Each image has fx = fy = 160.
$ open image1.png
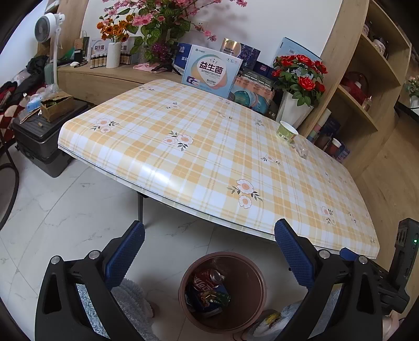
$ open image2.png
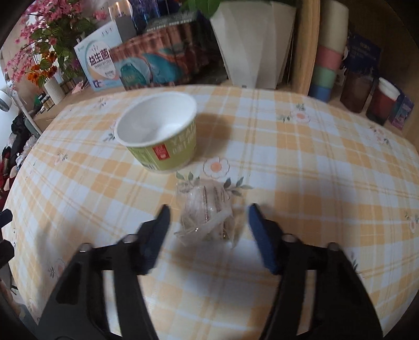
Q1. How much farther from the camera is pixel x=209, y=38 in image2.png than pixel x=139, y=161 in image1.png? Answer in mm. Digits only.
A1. 67

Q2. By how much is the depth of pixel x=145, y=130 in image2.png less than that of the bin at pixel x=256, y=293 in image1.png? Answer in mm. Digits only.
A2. 212

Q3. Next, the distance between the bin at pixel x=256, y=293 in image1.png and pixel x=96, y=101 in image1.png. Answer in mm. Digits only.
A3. 1359

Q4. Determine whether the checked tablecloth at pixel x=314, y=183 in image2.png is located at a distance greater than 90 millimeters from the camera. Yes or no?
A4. Yes.

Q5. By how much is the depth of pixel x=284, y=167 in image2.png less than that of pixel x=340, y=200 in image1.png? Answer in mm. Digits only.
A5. 272

